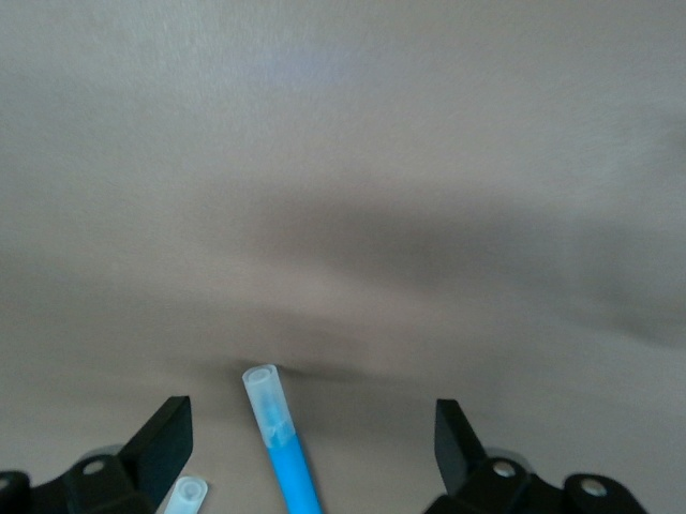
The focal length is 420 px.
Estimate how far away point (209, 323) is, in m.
0.183
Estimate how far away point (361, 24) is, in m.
0.154
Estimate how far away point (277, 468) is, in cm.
18.9
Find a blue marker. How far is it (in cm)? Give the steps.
Location: (280, 455)
Endpoints: (266, 447), (298, 437)
Span in pixels = √((298 − 266)² + (447 − 437)²) = 34 px
Physical span ≈ 1.5 cm
Distance from the camera = focal length × physical span / span in pixels = 420 × 1.5 / 34 = 18.5 cm
